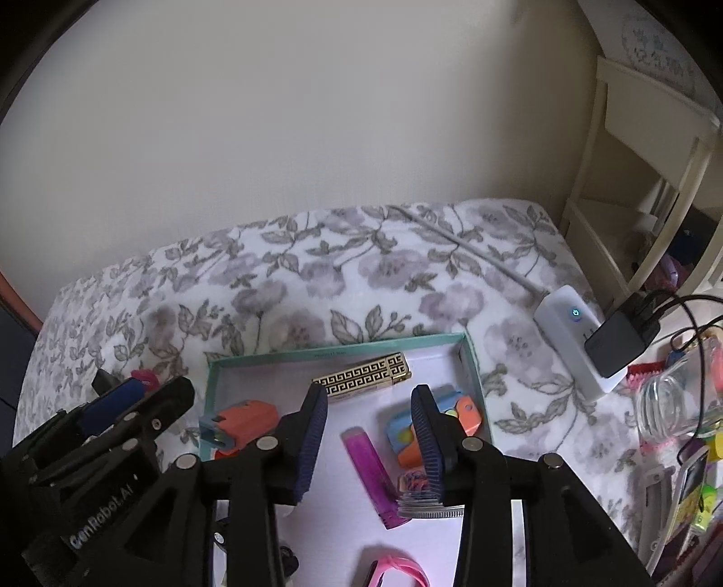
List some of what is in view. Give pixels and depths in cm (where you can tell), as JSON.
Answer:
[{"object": "gold-patterned bar", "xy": [362, 375], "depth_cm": 22.2}, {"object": "black charger", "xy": [622, 337]}, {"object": "grey-and-orange toy case", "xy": [242, 425], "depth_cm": 17.0}, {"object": "blue-and-orange toy case", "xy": [407, 434]}, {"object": "cream shelf", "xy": [646, 172]}, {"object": "teal-rimmed white box", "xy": [344, 353], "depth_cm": 22.9}]

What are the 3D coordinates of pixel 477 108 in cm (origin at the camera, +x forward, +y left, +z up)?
(27.0, -14.8, 27.9)

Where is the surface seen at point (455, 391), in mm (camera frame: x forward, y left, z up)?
(209, -71, -58)

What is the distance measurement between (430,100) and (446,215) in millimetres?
162

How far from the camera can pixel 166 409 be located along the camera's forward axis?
4.07 inches

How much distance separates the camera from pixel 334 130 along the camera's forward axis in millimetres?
305

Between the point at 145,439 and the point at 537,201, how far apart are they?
53.5cm

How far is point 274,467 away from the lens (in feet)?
0.226

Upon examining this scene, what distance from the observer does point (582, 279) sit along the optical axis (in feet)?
0.881

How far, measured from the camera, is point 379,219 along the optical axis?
35.5 cm

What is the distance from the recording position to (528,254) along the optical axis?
11.67 inches

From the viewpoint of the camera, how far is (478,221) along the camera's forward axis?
0.337 metres

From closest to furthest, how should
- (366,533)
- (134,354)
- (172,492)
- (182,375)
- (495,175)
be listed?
(172,492) < (366,533) < (182,375) < (134,354) < (495,175)

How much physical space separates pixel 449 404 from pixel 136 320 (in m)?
0.432

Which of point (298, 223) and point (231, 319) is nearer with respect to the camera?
point (231, 319)

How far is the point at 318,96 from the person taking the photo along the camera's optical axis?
0.265 metres

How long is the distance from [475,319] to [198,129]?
0.441m

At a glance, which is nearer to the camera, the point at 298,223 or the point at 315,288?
the point at 315,288
